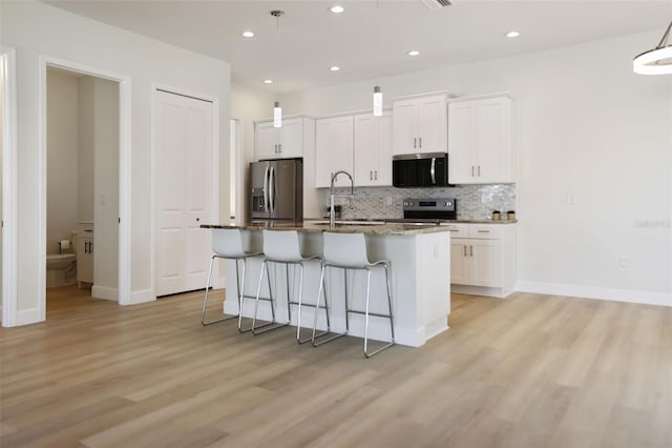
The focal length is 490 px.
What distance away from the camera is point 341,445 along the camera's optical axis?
7.05 ft

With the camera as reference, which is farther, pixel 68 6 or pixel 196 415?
pixel 68 6

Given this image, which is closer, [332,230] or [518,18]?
[332,230]

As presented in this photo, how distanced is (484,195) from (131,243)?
168 inches

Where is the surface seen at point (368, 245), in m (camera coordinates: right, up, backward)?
(0.26, -0.17, -3.97)

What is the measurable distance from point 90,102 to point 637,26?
6.82 metres

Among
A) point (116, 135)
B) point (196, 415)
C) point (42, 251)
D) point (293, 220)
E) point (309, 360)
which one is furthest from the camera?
point (293, 220)

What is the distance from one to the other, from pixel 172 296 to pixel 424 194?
11.6ft

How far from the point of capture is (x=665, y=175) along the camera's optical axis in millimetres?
5266

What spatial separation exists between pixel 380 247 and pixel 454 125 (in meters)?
2.94

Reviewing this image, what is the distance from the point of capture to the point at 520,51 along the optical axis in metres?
5.94

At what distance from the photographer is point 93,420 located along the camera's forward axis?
2.40 m

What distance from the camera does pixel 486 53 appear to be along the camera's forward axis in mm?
6004

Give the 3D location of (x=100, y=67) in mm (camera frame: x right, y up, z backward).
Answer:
(-2379, 1573, -4984)

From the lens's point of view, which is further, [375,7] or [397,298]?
[375,7]

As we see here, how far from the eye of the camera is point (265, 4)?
4586mm

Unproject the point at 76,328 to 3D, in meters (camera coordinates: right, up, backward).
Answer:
(-2.23, -0.90, -4.24)

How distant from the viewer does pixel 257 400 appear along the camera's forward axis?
8.75 feet

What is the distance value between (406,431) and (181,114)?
4753 mm

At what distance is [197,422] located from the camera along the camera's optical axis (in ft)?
7.84

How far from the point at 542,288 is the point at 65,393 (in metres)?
5.18

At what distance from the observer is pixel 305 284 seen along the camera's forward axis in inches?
171

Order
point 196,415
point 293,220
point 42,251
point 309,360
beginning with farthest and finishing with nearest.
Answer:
point 293,220 → point 42,251 → point 309,360 → point 196,415
